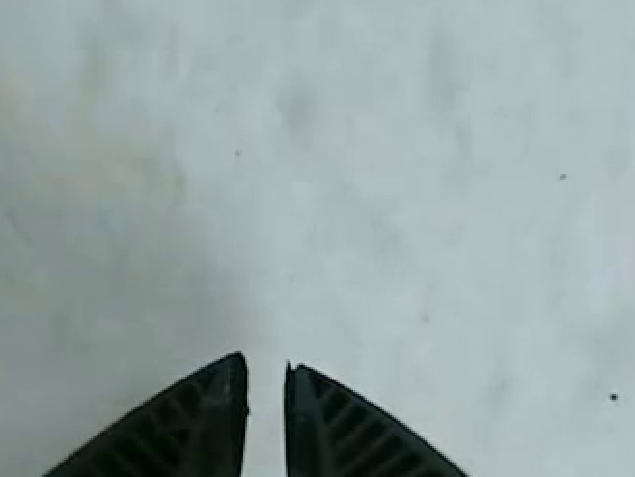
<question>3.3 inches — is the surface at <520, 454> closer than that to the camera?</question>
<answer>No.</answer>
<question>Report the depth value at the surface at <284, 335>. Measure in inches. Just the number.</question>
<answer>6.5</answer>
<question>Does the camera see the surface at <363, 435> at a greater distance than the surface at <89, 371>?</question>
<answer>No.</answer>
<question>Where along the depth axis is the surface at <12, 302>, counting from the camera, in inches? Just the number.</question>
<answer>6.1</answer>
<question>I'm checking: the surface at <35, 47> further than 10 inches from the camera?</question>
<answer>No.</answer>
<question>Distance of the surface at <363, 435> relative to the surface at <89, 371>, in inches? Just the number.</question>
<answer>2.6</answer>
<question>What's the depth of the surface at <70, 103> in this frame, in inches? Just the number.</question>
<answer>6.1</answer>
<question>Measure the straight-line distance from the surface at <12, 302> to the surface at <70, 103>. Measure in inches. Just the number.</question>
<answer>1.5</answer>
